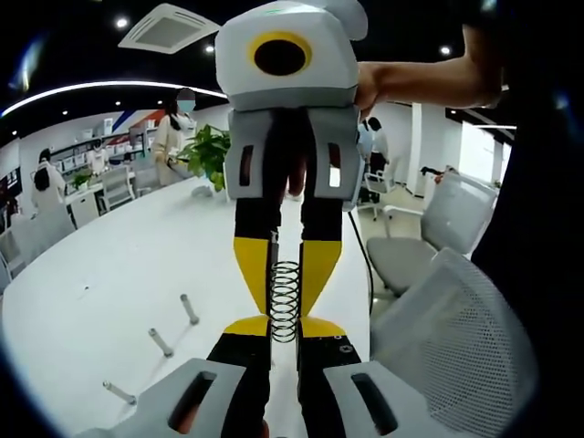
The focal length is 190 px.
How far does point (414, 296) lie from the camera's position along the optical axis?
205 mm

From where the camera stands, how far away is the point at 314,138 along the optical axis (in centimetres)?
10.3

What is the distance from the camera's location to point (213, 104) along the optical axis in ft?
16.007

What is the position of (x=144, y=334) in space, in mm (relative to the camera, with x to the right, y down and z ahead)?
(-228, 172, 210)

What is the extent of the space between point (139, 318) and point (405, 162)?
5814 mm

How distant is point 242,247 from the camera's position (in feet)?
0.340

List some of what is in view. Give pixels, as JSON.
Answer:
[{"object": "small steel coil spring", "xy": [284, 297]}]

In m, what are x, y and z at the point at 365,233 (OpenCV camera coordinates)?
(1.018, 0.078, 2.361)

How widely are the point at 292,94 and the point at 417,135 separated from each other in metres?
5.135

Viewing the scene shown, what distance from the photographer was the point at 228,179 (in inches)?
4.25

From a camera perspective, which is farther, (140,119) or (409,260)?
(140,119)

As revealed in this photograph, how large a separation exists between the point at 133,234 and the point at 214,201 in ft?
1.284

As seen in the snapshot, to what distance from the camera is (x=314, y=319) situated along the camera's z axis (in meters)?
0.100

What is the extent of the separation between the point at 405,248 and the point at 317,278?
1.107 metres

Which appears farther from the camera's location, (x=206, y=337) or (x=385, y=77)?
(x=206, y=337)

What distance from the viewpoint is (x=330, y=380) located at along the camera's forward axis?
0.047 metres

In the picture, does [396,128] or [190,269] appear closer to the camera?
[190,269]

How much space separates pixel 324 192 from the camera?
0.330 feet
